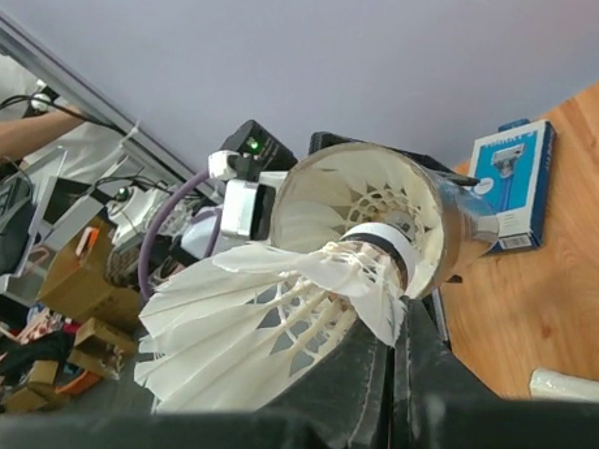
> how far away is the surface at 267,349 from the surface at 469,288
Measured point to point, the surface at 469,288 and the surface at 267,349 are 23.0 inches apart.
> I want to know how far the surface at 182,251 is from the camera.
The camera is separated from the surface at 182,251 by 30.0 inches.
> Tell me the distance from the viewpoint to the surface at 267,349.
The z-distance from the camera to the surface at 267,349 is 5.7 inches.
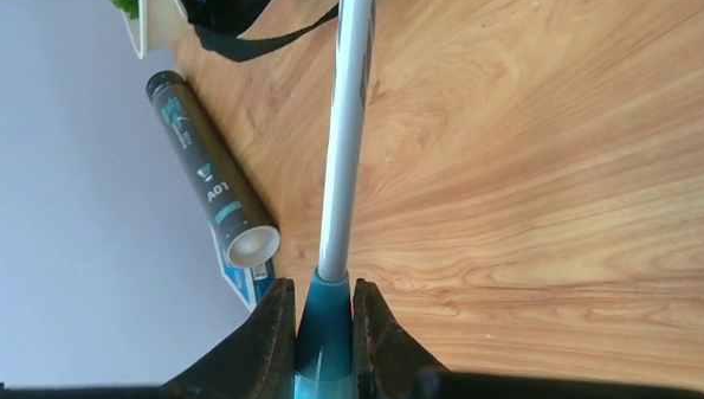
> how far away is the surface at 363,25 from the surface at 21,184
Measured point to point, the surface at 21,184 and the surface at 363,25 are 35.2 inches apart.
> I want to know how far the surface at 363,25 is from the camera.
The camera is separated from the surface at 363,25 by 3.7 inches.
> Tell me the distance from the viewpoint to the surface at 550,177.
The z-distance from the camera to the surface at 550,177 is 9.0 inches.
